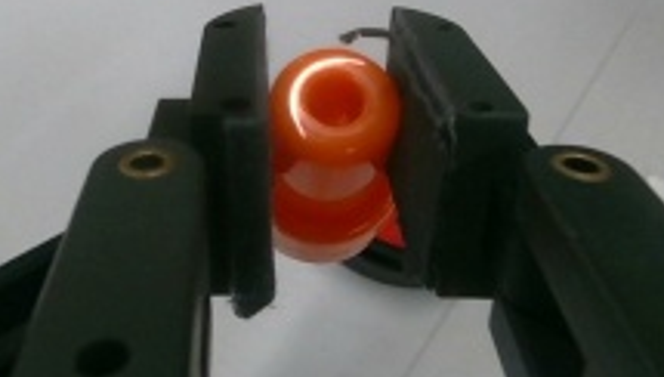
- Checking: how far is the surface at 378,335 from my camera right now?
- ~18.7 centimetres.
- the depth at the surface at 251,245?
- ~8.5 centimetres.
- Please tell me the depth of the surface at 572,165 as seen from the camera.
- ~8.2 centimetres.
- which of the surface at 319,282 and the surface at 220,205 does the camera see from farther away
- The surface at 319,282.
